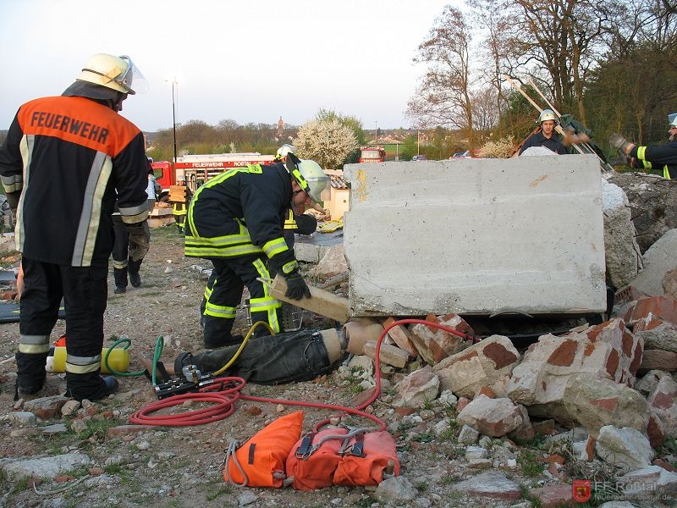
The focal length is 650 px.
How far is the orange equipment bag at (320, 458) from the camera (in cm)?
277.9
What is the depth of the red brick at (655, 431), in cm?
305.3
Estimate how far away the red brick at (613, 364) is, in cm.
336.3
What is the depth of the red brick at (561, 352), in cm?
348.8
